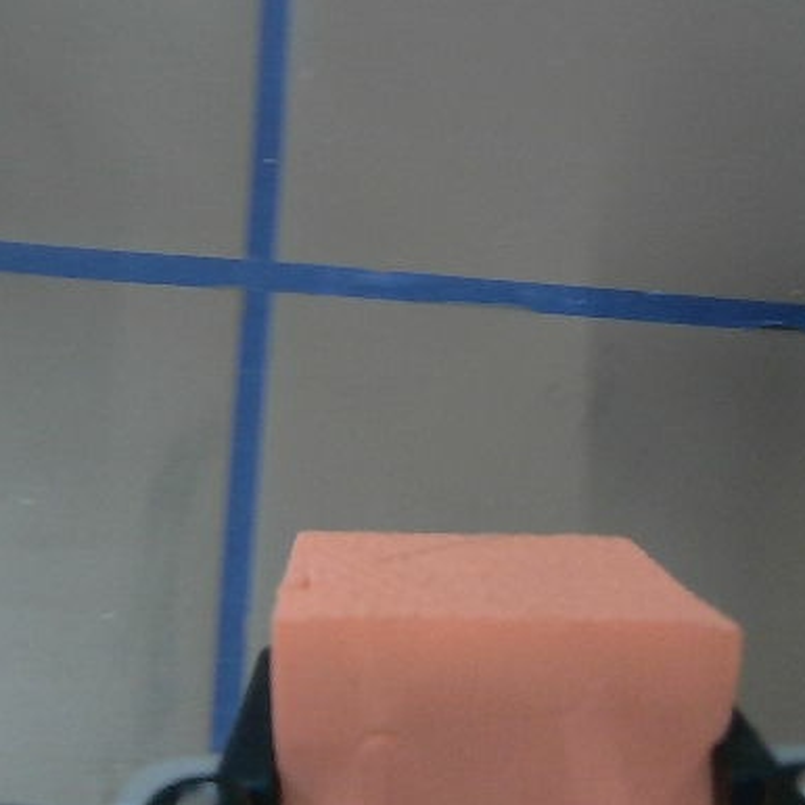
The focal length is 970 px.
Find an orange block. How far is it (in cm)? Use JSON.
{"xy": [484, 688], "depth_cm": 11.6}
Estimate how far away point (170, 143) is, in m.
0.312
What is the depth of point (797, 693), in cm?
31.5
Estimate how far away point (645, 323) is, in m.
0.316
